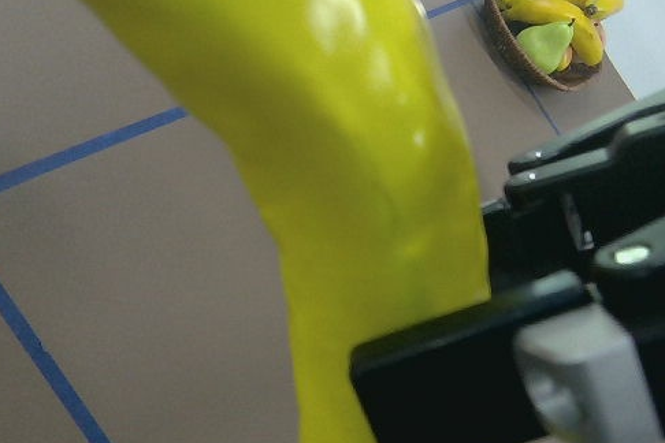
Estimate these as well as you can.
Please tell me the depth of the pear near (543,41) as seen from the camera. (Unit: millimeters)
919 millimeters
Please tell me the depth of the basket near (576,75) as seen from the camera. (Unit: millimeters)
1017 millimeters
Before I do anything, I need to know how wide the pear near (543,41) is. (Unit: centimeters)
6.4 centimeters
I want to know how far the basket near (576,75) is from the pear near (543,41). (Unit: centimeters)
13.2 centimeters
